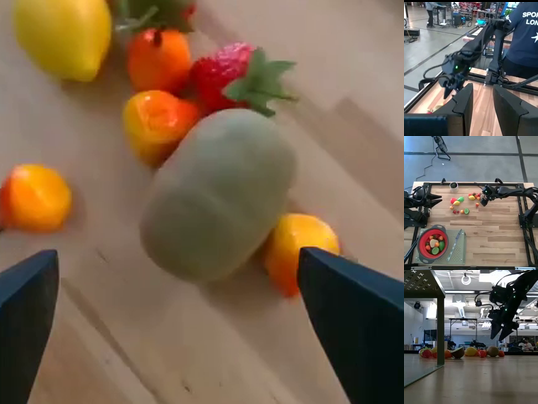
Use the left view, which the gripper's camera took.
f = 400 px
> Which one are the fingertips closer to: the strawberry at column 236, row 76 or the brown kiwi at column 218, row 193? Use a full sentence.
Of the strawberry at column 236, row 76 and the brown kiwi at column 218, row 193, the one the claw is nearest to is the brown kiwi.
> How far do I shift left or right to line up with the yellow lemon at column 62, row 20, in cm? Use a full sentence.
The arm's lateral step to align the jaws with the yellow lemon at column 62, row 20 is 4.7 centimeters left.
